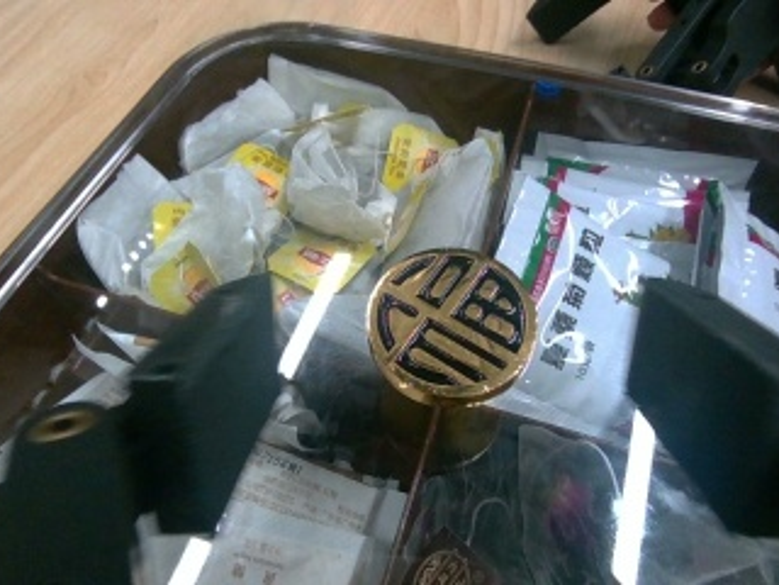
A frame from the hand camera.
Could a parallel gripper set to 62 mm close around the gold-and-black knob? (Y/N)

Y

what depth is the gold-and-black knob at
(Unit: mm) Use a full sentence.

The gold-and-black knob appears at a camera distance of 101 mm.

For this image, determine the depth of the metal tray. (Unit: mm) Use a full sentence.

Measured from the camera, the metal tray is 151 mm away.

